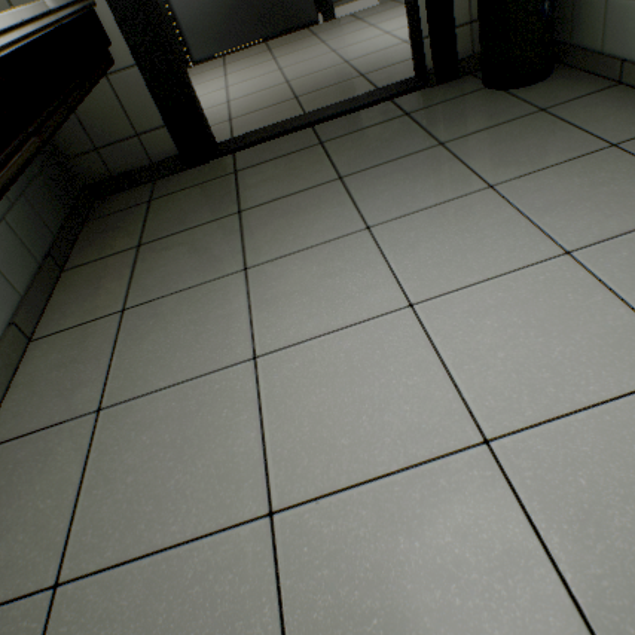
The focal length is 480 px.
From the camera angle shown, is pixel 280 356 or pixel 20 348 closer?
pixel 280 356

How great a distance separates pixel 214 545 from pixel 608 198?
157 centimetres

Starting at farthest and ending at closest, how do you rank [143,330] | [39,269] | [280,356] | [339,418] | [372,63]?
[372,63] > [39,269] > [143,330] > [280,356] > [339,418]

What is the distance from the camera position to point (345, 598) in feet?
3.00

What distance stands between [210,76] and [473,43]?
291cm

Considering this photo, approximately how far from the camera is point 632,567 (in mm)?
822

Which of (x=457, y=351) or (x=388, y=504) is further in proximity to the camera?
(x=457, y=351)

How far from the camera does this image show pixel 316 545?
1001mm

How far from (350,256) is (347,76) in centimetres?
230

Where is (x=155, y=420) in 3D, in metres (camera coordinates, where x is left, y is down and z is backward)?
(0.46, 0.29, -1.38)

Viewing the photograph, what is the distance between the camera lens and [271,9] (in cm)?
505

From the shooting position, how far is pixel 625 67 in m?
2.08

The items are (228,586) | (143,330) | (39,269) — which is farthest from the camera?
(39,269)

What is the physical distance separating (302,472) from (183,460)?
1.09ft

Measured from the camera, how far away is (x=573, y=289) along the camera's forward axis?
4.29ft

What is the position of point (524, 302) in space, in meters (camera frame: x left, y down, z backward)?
(-0.58, -0.04, -1.32)

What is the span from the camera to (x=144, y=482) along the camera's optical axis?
1235 mm

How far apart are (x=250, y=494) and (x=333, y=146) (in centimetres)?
193

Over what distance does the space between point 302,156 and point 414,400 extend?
68.3 inches

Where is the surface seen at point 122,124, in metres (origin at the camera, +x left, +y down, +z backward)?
(1.09, -1.09, -2.63)

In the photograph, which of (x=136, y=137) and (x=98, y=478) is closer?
(x=98, y=478)

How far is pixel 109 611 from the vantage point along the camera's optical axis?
102cm

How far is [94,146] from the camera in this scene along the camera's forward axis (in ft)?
8.79
